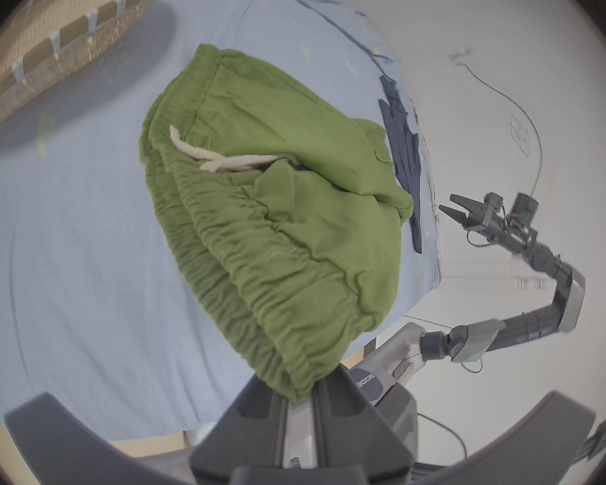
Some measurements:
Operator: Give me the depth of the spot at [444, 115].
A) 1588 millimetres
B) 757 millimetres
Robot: B
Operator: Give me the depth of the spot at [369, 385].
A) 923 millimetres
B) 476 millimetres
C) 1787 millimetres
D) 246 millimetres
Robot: D
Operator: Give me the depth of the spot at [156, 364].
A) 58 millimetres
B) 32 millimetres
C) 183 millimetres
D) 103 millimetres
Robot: D
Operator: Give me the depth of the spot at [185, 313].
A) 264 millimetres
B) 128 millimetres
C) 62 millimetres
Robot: B
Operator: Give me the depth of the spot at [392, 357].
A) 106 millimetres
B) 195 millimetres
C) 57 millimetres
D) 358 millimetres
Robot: D
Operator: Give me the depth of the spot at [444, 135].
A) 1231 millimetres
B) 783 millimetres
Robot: B
